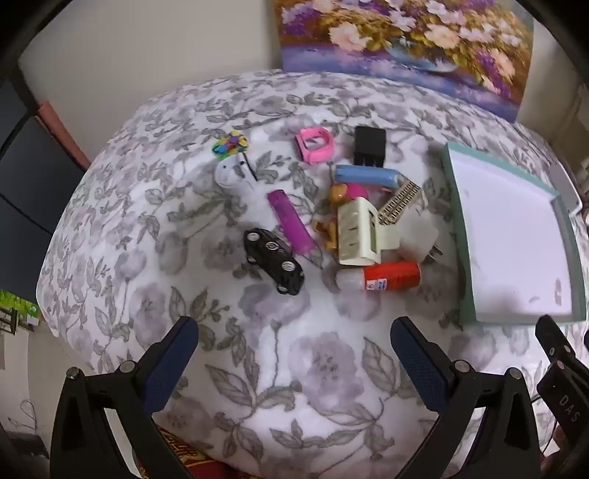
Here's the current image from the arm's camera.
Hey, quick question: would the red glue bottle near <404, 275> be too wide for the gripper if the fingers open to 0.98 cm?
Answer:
Yes.
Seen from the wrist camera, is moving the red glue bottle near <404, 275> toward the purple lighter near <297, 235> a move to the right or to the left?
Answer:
Left.
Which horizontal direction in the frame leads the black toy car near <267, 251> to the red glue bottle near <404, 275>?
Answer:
Right.
